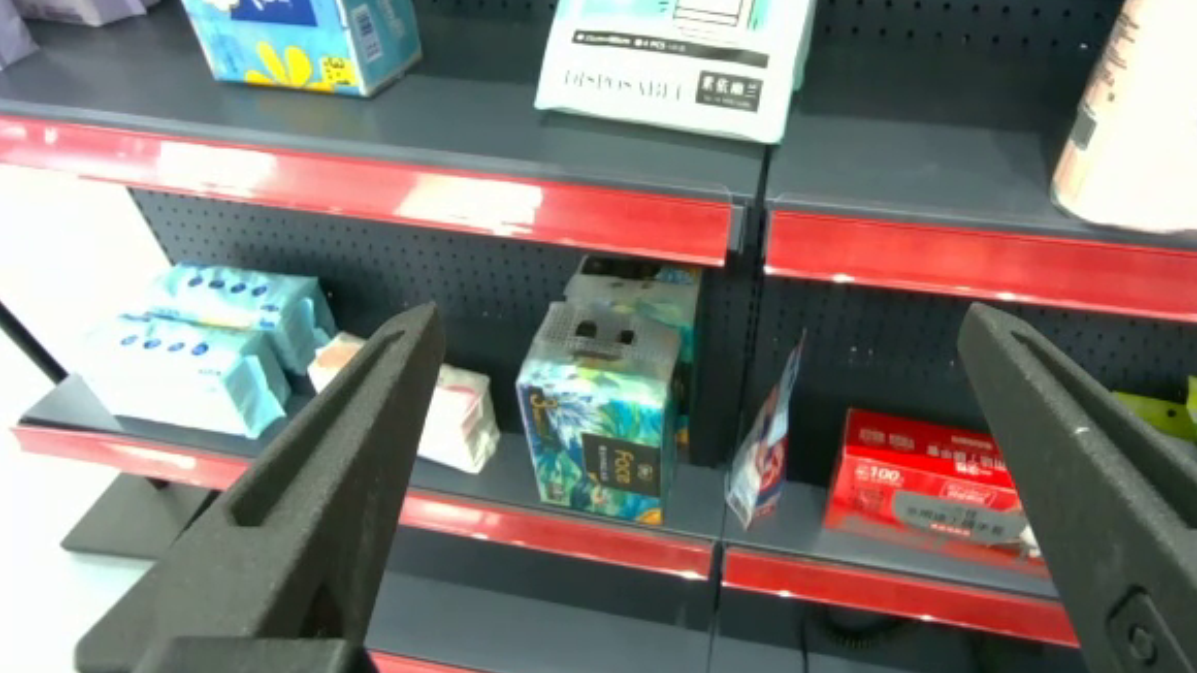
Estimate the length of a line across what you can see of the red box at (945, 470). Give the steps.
Actual size ≈ 11.0 cm
Opposite edges: (932, 536), (953, 431)
Size in the image = √((953 − 932)² + (536 − 431)²) = 107 px
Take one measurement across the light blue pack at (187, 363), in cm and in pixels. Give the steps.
Actual size ≈ 11.4 cm
Opposite edges: (177, 423), (194, 325)
Size in the image = √((194 − 177)² + (423 − 325)²) = 99 px
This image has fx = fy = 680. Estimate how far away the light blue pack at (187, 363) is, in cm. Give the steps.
Distance = focal length × actual size ÷ size in the image = 680 × 11.4 ÷ 99 = 78.3 cm
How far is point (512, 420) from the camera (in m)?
0.820
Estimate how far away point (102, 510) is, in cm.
127.0
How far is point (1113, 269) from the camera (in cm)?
39.7
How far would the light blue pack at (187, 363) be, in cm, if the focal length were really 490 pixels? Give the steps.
Distance = focal length × actual size ÷ size in the image = 490 × 11.4 ÷ 99 = 56.4 cm
